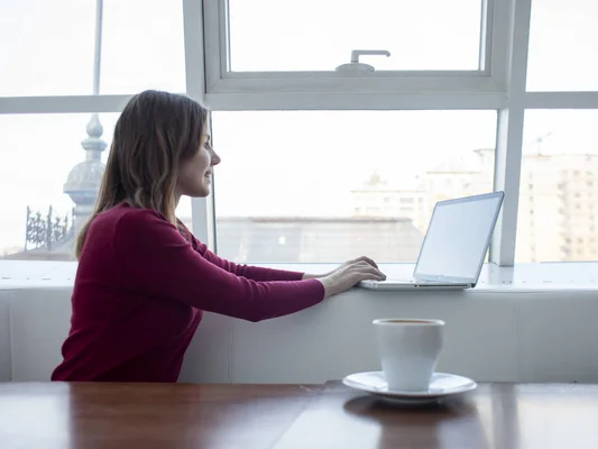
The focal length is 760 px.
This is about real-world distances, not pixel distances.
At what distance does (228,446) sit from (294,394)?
29 centimetres

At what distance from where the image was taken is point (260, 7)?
8.40 ft

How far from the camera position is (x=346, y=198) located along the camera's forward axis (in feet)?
8.70

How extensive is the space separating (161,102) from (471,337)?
953 millimetres

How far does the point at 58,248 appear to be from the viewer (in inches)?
107

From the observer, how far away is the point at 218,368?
6.32 feet

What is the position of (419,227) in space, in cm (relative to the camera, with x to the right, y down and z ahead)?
(41, 1, 264)

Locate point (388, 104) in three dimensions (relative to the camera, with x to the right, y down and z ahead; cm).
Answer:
(29, -39, 251)

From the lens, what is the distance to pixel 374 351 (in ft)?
6.14

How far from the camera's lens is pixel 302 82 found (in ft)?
8.32

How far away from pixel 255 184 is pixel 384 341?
1779 millimetres

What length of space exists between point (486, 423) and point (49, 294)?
149 cm

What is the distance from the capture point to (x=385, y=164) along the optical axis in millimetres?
2636

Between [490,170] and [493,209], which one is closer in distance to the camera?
[493,209]

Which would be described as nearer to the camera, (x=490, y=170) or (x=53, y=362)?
(x=53, y=362)

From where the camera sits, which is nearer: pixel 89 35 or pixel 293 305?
pixel 293 305

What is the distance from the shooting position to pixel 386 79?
99.1 inches

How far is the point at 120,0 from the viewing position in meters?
2.59

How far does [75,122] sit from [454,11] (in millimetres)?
1350

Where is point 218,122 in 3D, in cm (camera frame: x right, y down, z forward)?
(-28, -35, 264)

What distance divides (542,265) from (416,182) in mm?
508
